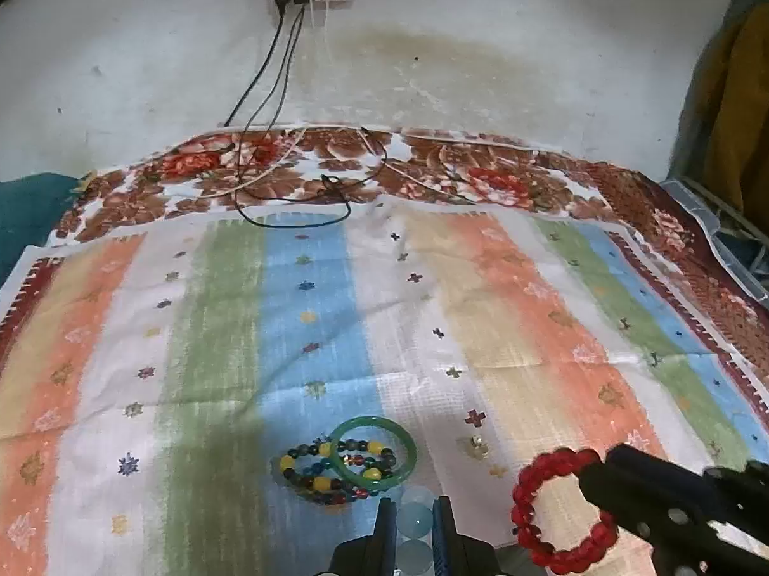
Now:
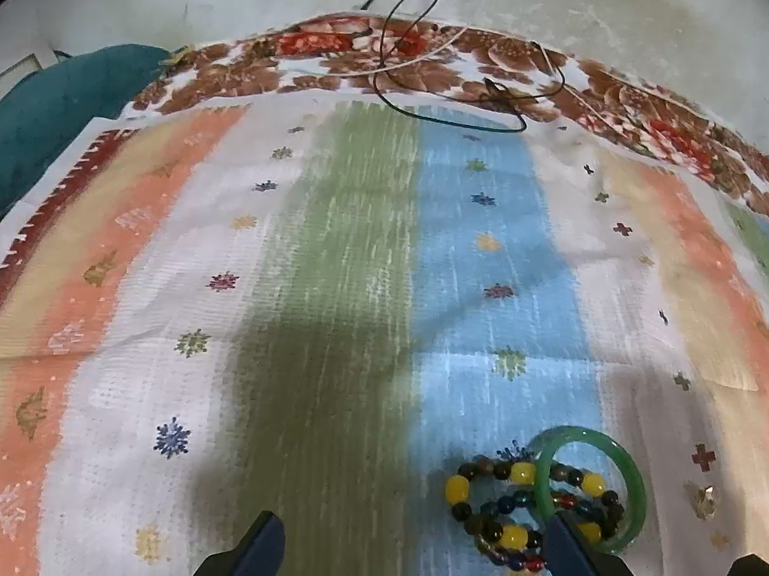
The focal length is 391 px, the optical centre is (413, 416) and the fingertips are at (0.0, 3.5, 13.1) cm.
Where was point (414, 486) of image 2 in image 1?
[263, 467]
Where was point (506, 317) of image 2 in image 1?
[314, 362]
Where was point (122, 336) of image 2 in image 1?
[88, 413]
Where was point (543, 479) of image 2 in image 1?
[334, 450]
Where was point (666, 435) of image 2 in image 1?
[439, 409]
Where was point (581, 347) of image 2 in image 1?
[366, 369]
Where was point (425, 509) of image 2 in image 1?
[270, 477]
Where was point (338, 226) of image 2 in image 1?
[211, 326]
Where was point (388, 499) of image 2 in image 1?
[249, 476]
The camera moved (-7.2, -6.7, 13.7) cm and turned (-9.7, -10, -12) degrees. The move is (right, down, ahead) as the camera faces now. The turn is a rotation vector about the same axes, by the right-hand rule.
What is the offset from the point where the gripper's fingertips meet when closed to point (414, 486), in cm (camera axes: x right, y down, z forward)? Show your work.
Match in image 1: (263, 467)
Lens distortion: small
Corrected for the turn = (263, 467) rotated by (9.7, 10, 12) degrees = (337, 376)
Parallax in y = 376 - 486 = -110 px
Pixels from centre = 376 - 416 = -40 px
Depth = (focal length * move down - pixels from centre * move ahead) / parallax = (391 * (-6.7) - (-40) * 13.7) / (-110) = (-2619.7 - (-548)) / (-110) = -2071.7 / (-110) = 18.8 cm
Right of the camera = (x - centre x) * depth / focal length = (414 - 413) * 18.8 / 391 = 0.0 cm
Down from the camera = (y - centre y) * depth / focal length = (486 - 416) * 18.8 / 391 = 3.4 cm
From the fingertips = (right, down, depth) - fingertips = (0.0, 3.4, 18.8) - (0.0, 3.5, 13.1) = (0.0, -0.1, 5.7) cm
If I closed now, would that point be between the fingertips? no
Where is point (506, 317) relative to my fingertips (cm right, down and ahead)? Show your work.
Match in image 1: (314, 362)
Lens distortion: too large to triangulate
Depth by eye: about 23.7 cm
Right of the camera: about 5.9 cm
Down from the camera: about -6.3 cm
From the fingertips = (right, down, depth) - fingertips = (5.9, -6.3, 23.7) - (0.0, 3.5, 13.1) = (5.9, -9.8, 10.6) cm
If I closed now, would that point be between the fingertips? no
